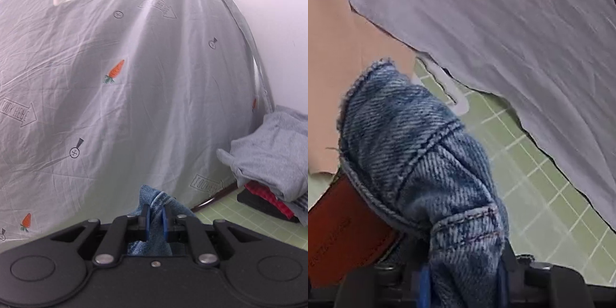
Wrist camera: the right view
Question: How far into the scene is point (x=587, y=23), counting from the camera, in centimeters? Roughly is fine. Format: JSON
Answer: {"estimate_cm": 44}

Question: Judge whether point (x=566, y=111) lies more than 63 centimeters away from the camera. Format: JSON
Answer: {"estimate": false}

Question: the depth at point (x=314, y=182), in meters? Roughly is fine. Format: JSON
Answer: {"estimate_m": 0.32}

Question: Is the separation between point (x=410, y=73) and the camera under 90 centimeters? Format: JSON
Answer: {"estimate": true}

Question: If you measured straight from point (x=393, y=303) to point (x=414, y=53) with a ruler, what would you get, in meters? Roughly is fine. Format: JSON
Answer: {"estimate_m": 0.39}

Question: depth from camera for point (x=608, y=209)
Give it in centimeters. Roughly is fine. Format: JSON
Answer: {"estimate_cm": 51}

